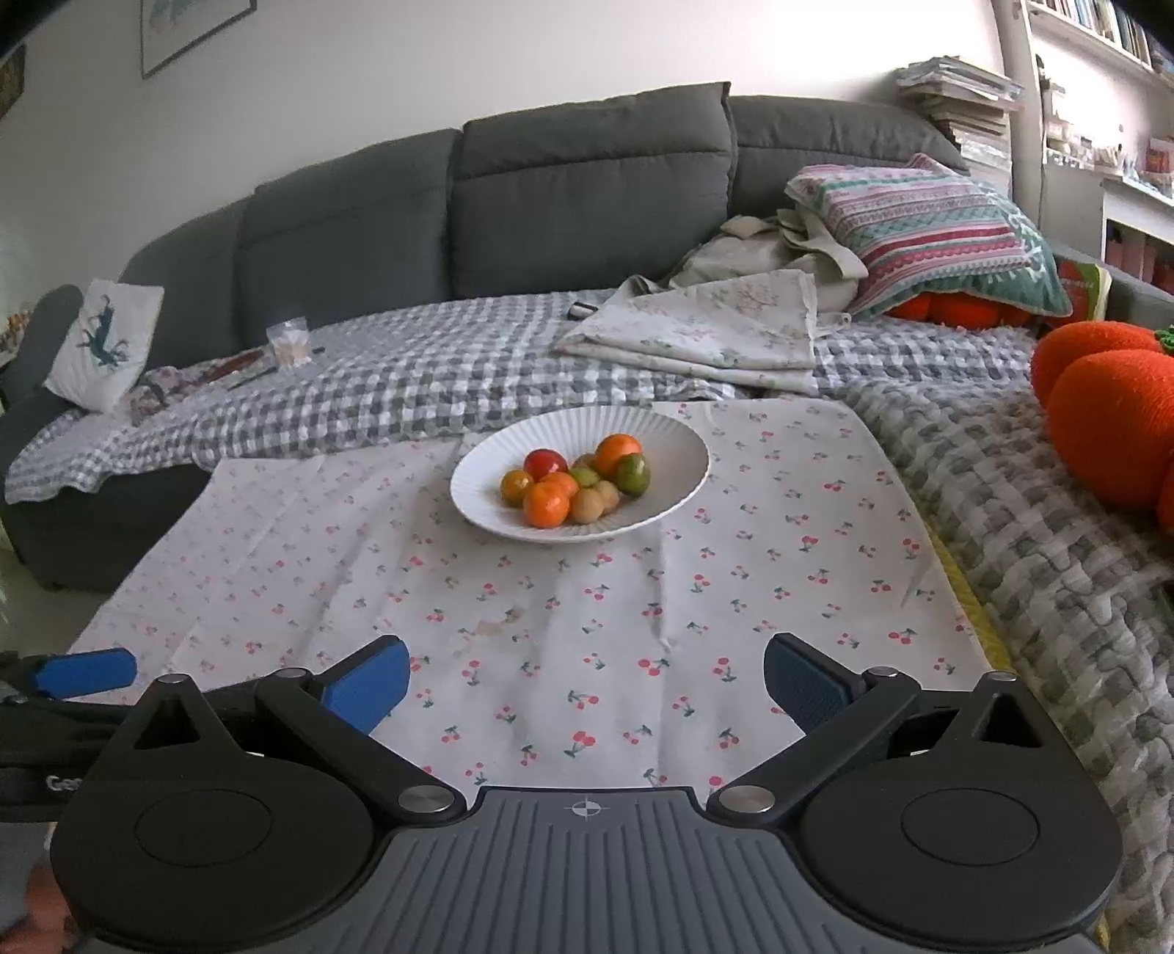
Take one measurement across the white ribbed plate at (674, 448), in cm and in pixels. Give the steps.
True size ≈ 21.1 cm
Edge pixels: (451, 496), (708, 453)
Size in pixels = √((708 - 451)² + (496 - 453)²) = 261 px
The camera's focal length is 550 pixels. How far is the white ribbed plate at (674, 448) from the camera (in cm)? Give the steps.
Depth = focal length · true size / size in pixels = 550 · 21.1 / 261 = 44.5 cm
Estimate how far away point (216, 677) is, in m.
0.336
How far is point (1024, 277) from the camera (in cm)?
51.3
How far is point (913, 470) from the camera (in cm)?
38.9
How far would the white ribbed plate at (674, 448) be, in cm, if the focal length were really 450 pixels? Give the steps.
Depth = focal length · true size / size in pixels = 450 · 21.1 / 261 = 36.4 cm
